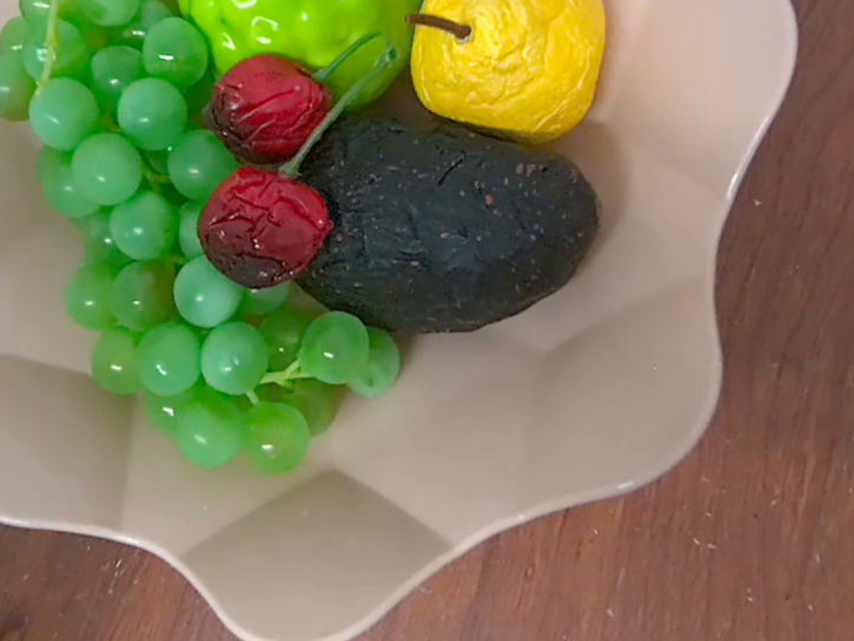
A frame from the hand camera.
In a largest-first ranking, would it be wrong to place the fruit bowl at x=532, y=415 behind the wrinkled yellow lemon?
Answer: yes
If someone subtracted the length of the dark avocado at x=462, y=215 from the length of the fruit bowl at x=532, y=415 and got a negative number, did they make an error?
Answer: yes
